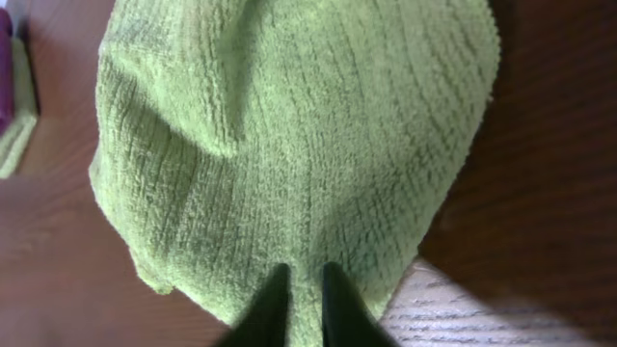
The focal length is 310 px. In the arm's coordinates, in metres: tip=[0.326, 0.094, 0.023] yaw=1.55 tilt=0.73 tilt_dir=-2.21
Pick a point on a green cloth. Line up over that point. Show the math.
Green cloth: at (292, 109)
Where the gripper would land: (358, 258)
Offset right in the image ≈ -0.023 m
Offset up in the image ≈ 0.059 m
Image right, in the arm's axes = (cos(yaw), sin(yaw)) = (cos(1.55), sin(1.55)) = (0.021, 1.000)
Image up, in the arm's axes = (-sin(yaw), cos(yaw)) = (-1.000, 0.021)
Move = offset right × image right + offset up × image up = -0.023 × (0.021, 1.000) + 0.059 × (-1.000, 0.021) = (-0.059, -0.022) m
Target = tip + move = (0.326, 0.094) + (-0.059, -0.022) = (0.267, 0.072) m
Distance to move = √((-0.059)² + (-0.022)²) = 0.063 m
Lined up to begin with (within 0.02 m)? 0.063 ≥ 0.02, so no
